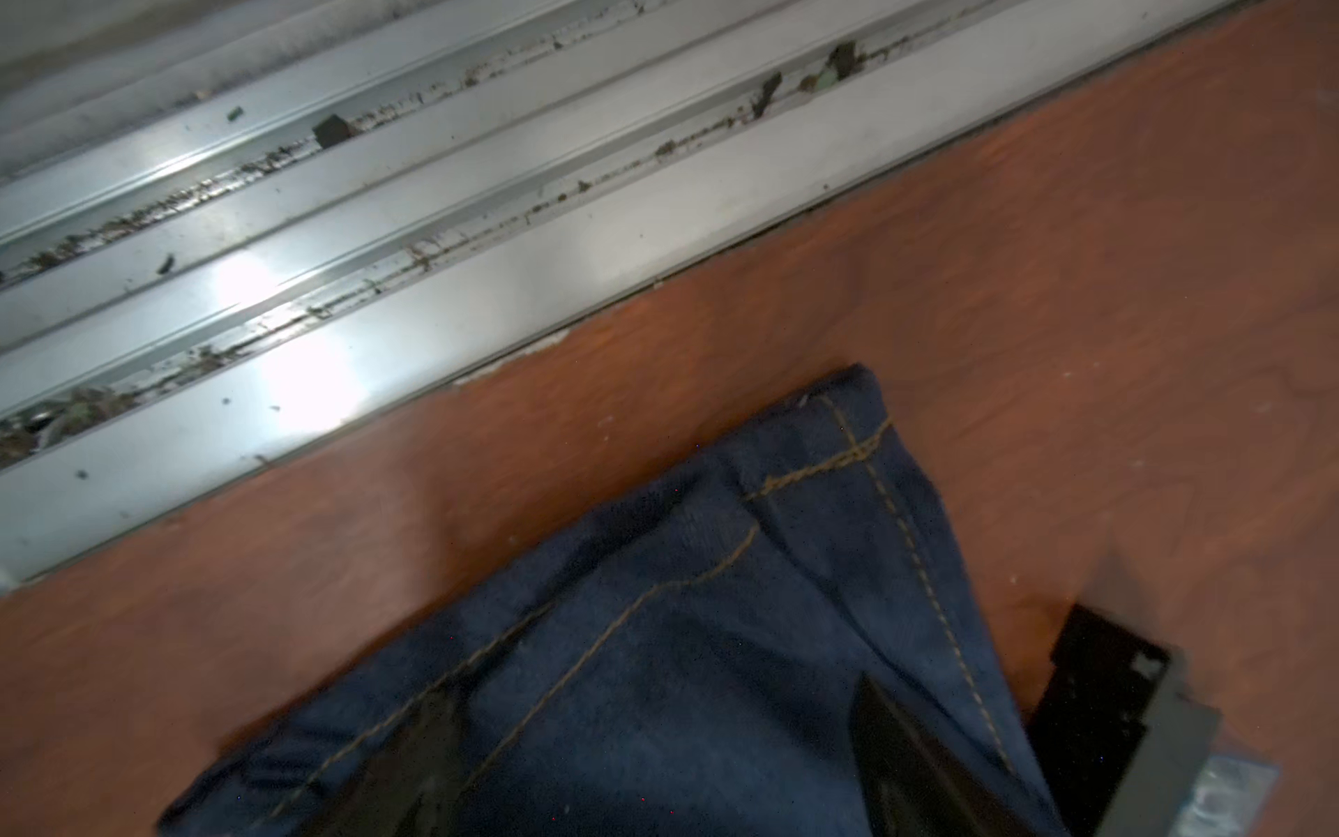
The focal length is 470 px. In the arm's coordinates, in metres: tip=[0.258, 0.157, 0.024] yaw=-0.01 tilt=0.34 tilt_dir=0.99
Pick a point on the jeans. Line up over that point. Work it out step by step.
Jeans: at (681, 637)
Spot straight below the gripper: (648, 684)
Offset right in the image ≈ 0.008 m
Offset up in the image ≈ 0.008 m
Image right, in the arm's axes = (cos(yaw), sin(yaw)) = (cos(-0.01), sin(-0.01)) = (1.000, -0.010)
Image up, in the arm's axes = (-sin(yaw), cos(yaw)) = (0.010, 1.000)
Move = offset right × image right + offset up × image up = 0.008 × (1.000, -0.010) + 0.008 × (0.010, 1.000) = (0.008, 0.008) m
New position = tip + move = (0.258, 0.157) + (0.008, 0.008) = (0.266, 0.165) m
Distance to move = √(0.008² + 0.008²) = 0.011 m
Lined up before the move (within 0.02 m)? 0.011 < 0.02, so yes
